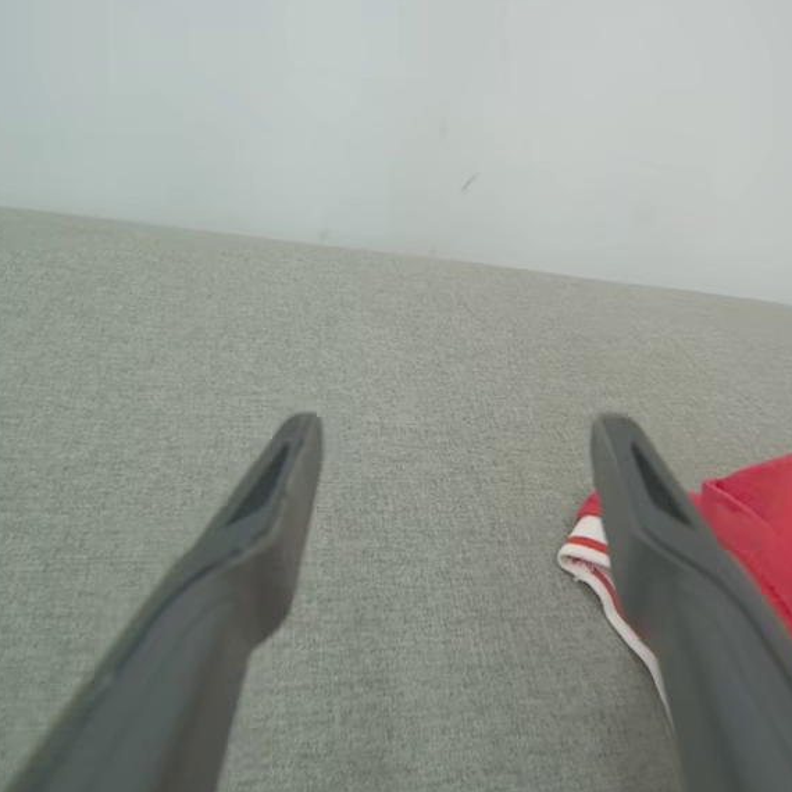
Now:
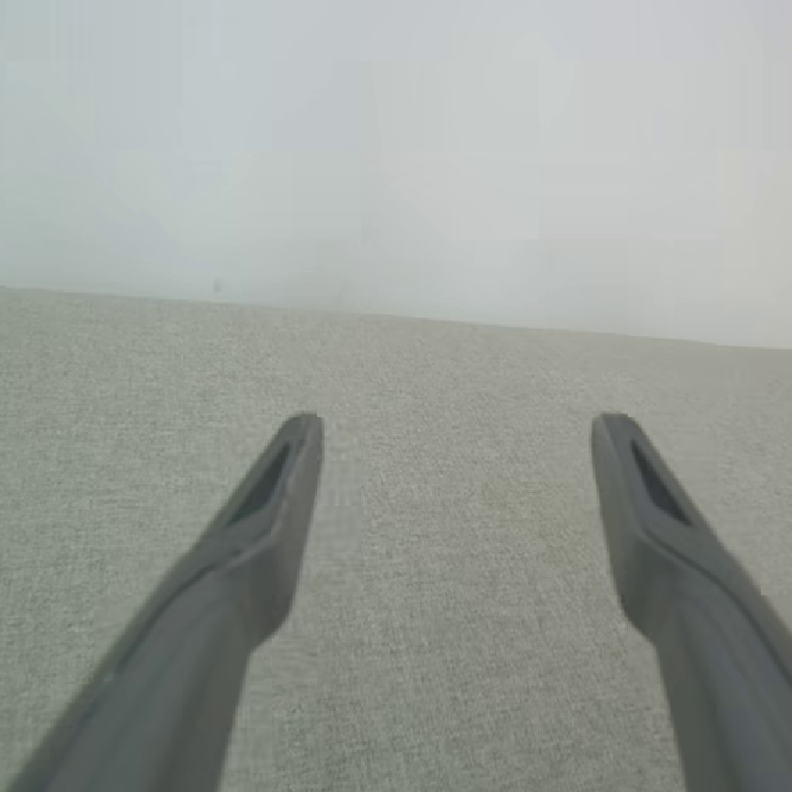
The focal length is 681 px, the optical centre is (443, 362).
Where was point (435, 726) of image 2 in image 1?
[538, 603]
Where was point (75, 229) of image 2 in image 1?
[197, 176]
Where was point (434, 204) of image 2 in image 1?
[529, 160]
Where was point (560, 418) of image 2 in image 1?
[650, 362]
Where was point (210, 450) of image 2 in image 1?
[336, 367]
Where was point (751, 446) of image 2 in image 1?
out of view
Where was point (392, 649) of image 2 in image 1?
[500, 539]
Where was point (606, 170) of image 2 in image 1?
[703, 129]
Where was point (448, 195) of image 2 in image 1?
[543, 150]
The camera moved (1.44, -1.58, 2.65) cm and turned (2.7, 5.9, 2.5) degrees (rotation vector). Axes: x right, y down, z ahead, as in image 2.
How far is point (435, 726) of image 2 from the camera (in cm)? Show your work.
Same point in image 1: (538, 603)
Lens distortion: small
Corrected for the turn = (538, 603) rotated by (-2.7, -5.9, -2.5) degrees = (480, 634)
Shift in y = 634 - 726 = -92 px
Pixels from centre = 634 - 362 = 272 px
Depth = (focal length × move down - pixels from centre × move ahead) / shift = (681 × (-1.58) - 272 × 2.65) / (-92) = (-1075.98 - 720.8) / (-92) = -1796.78 / (-92) = 19.5 cm
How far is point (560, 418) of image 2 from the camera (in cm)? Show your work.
Same point in image 1: (650, 362)
Lens distortion: small
Corrected for the turn = (650, 362) rotated by (-2.7, -5.9, -2.5) degrees = (576, 386)
Shift in y = 386 - 418 = -32 px
Pixels from centre = 386 - 362 = 24 px
Depth = (focal length × move down - pixels from centre × move ahead) / shift = (681 × (-1.58) - 24 × 2.65) / (-32) = (-1075.98 - 63.6) / (-32) = -1139.58 / (-32) = 35.6 cm
